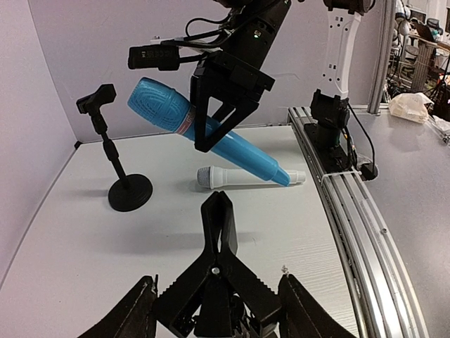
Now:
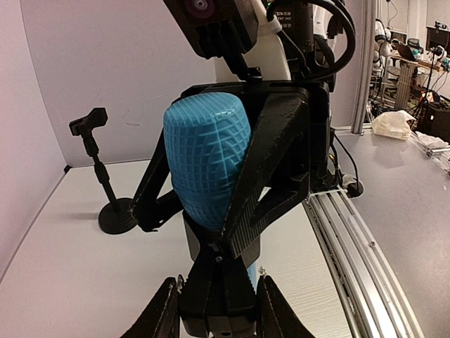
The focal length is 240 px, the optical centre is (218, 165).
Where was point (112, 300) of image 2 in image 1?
[121, 279]
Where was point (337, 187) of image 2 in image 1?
[351, 169]
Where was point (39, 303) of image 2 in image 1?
[49, 282]
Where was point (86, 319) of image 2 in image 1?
[95, 298]
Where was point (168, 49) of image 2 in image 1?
[179, 22]
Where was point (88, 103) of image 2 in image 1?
[98, 77]
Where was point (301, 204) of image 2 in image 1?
[313, 183]
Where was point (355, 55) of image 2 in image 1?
[375, 30]
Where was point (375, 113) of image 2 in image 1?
[391, 92]
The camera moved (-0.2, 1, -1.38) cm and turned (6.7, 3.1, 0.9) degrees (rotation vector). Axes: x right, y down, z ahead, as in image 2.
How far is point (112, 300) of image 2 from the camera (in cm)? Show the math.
In image 1: (121, 279)
Lens distortion: too large to triangulate
Depth by eye ≈ 34.8 cm
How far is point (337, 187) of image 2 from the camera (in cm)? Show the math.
In image 1: (351, 169)
Lens distortion: too large to triangulate
Depth by eye ≈ 53.2 cm
